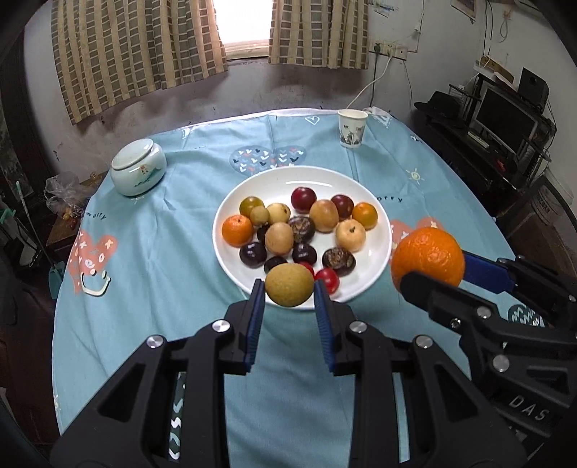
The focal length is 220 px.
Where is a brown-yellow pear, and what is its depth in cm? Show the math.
Position in the image: (289, 284)
Edge pixels: (264, 285), (313, 285)
Size in pixels = 313 - 264 = 49 px
True size ~ 2.6 cm
Depth = focal length * true size / size in pixels = 220 * 2.6 / 49 = 11.7 cm
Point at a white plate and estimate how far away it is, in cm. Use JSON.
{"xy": [368, 264], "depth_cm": 28.4}
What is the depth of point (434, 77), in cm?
89.7
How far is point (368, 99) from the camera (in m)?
1.002
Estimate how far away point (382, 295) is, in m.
0.268
